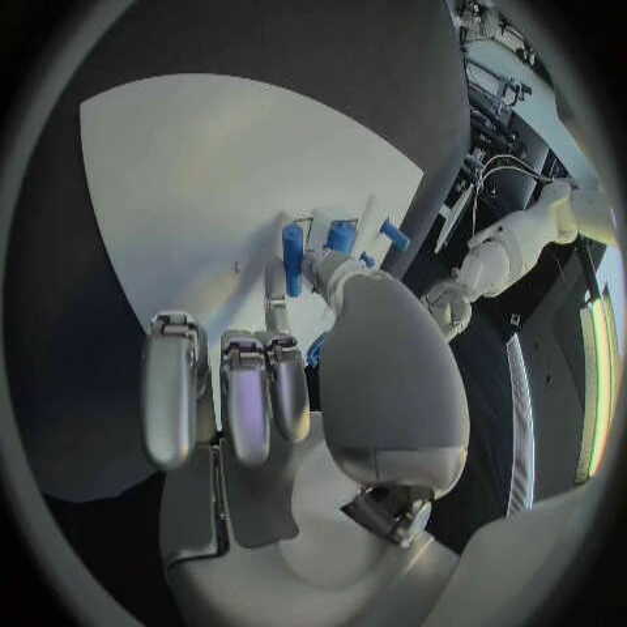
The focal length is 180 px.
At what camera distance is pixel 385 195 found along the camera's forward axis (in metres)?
0.20

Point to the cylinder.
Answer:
[293,256]

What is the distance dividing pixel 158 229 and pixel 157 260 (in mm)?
16

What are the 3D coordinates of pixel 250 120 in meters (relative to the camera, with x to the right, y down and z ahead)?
(-0.032, -0.083, 0.070)

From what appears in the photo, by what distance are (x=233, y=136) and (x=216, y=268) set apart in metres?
0.07

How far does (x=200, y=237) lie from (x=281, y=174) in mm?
61

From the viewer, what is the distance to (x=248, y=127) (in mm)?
72

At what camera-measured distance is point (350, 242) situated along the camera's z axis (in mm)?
150

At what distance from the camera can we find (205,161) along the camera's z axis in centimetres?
6.9

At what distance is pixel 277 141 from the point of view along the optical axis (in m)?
0.09

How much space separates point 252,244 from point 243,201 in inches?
1.14

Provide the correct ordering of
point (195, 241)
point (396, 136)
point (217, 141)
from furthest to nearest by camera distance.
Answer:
point (396, 136), point (195, 241), point (217, 141)

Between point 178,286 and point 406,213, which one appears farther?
point 406,213

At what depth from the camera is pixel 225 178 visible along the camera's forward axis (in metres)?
0.08

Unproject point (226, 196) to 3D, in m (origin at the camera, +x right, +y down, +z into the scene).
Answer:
(-0.049, -0.055, 0.089)

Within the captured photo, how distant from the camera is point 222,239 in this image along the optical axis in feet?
0.34

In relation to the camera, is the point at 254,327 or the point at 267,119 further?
the point at 254,327

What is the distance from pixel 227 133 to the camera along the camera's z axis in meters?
0.07
